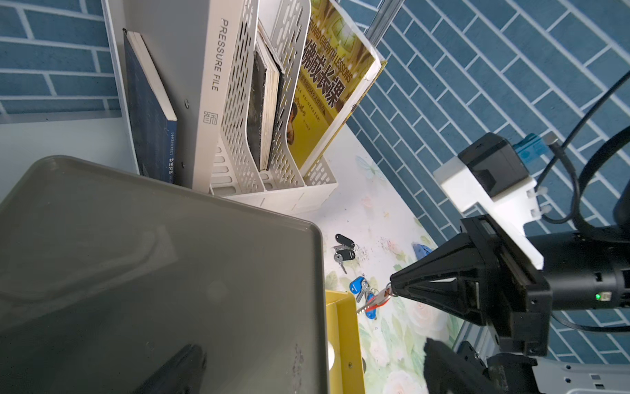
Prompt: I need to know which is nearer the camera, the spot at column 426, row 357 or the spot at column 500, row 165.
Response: The spot at column 426, row 357.

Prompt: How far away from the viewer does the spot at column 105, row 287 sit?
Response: 129 mm.

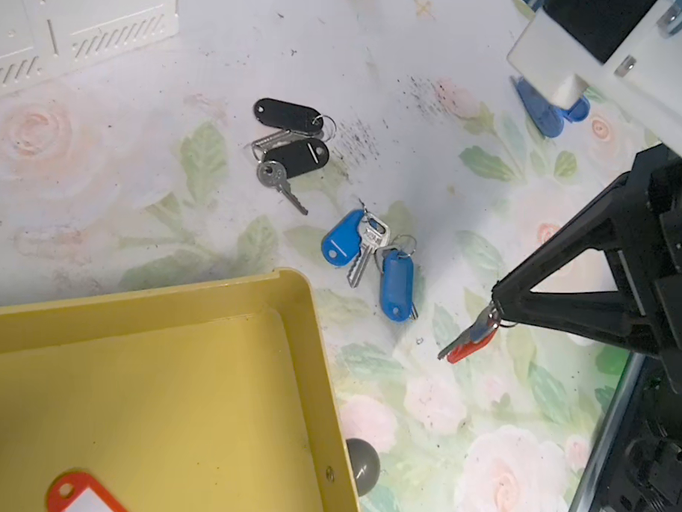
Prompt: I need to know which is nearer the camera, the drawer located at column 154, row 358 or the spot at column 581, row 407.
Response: The drawer located at column 154, row 358.

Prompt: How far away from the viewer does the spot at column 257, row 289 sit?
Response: 273 mm.

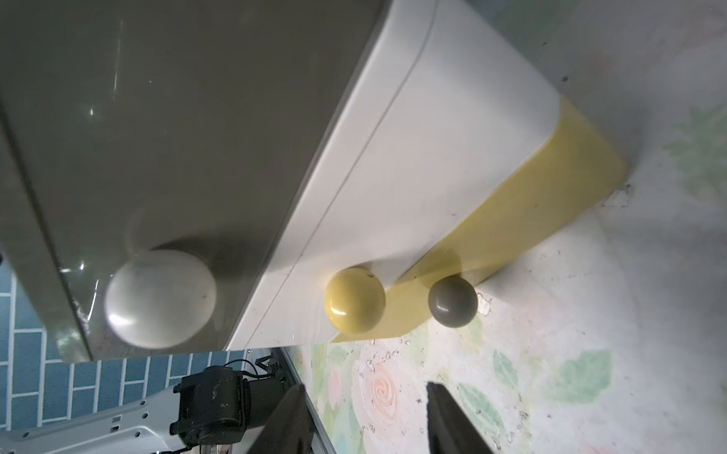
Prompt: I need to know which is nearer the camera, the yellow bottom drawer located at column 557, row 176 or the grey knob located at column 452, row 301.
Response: The yellow bottom drawer.

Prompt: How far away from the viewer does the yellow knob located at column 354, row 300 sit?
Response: 118 mm.

